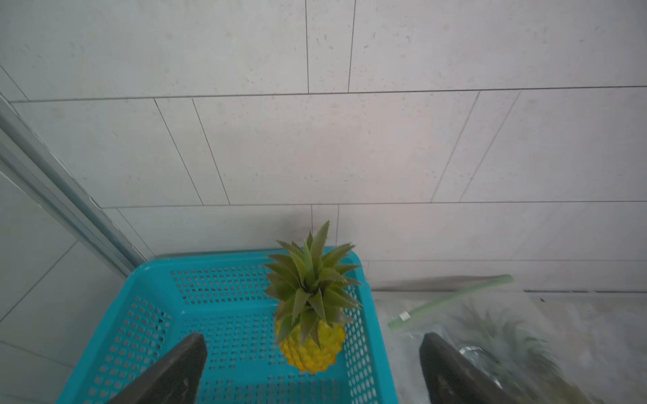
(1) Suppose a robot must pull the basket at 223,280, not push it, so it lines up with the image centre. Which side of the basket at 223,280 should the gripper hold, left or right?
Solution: Right.
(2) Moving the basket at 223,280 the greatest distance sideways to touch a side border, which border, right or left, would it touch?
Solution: Right.
